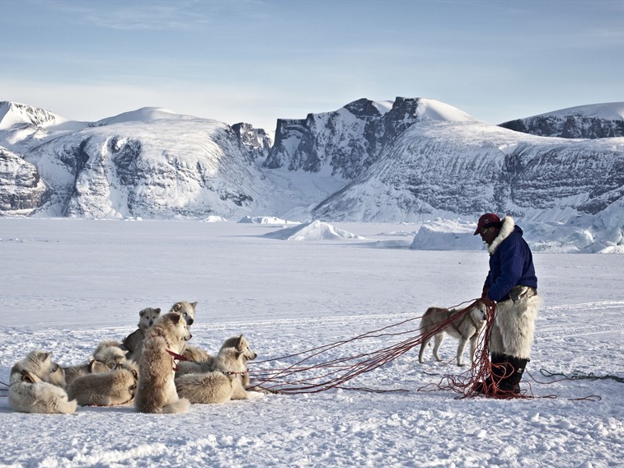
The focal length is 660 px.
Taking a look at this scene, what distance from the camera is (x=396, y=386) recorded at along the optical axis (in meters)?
7.36

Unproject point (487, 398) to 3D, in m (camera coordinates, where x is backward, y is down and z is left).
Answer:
(-6.73, 1.69, -1.80)

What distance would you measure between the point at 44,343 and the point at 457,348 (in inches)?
235

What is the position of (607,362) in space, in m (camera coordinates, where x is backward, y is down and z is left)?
(-8.51, 1.66, -3.84)

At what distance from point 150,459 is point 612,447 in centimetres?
343

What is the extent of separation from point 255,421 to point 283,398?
103 centimetres

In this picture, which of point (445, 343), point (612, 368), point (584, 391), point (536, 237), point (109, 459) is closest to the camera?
point (109, 459)

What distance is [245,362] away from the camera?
6.79m

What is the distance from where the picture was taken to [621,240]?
37471mm

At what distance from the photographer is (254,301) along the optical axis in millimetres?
15068

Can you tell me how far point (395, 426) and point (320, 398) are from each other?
4.35 feet

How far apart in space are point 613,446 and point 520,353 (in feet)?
5.72

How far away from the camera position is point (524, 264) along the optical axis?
22.5 ft

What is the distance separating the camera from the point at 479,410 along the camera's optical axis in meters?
6.09

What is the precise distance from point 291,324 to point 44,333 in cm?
410

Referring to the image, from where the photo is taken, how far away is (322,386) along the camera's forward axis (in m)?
7.18

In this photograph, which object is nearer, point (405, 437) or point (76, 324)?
point (405, 437)

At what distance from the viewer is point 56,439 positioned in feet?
15.8

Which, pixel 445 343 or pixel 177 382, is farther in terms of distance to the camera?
pixel 445 343

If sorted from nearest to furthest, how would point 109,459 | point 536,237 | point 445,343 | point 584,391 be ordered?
point 109,459, point 584,391, point 445,343, point 536,237

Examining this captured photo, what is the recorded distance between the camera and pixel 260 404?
635 centimetres

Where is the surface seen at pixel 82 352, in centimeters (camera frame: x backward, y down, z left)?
(-873, 158, 306)

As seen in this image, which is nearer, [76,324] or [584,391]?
[584,391]
